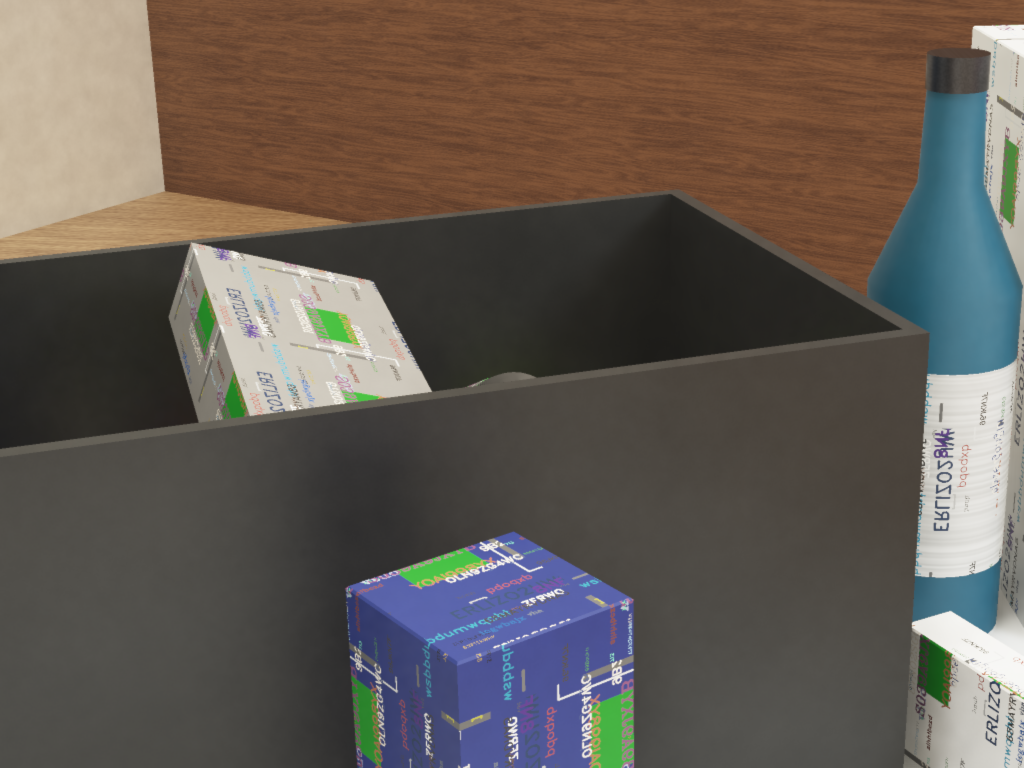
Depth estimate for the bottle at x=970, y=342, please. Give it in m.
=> Approximately 0.842 m.
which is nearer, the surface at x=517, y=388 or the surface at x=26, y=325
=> The surface at x=517, y=388.
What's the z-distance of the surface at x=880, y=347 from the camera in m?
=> Approximately 0.688 m.
